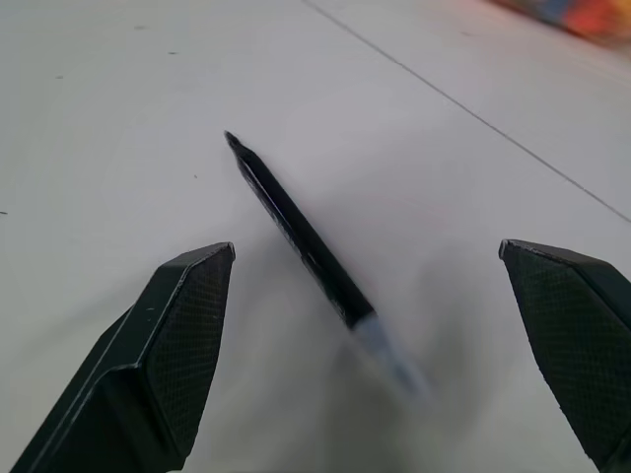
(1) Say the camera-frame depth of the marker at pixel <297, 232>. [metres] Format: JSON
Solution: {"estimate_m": 0.15}
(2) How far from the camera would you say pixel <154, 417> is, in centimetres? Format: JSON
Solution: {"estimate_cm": 6}
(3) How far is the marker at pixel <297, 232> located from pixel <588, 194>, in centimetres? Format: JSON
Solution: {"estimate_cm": 18}
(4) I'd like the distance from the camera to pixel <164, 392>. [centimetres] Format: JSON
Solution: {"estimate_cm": 6}
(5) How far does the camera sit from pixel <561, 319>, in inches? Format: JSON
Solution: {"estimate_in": 3}
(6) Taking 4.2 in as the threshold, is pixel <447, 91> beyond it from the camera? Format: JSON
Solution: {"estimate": true}
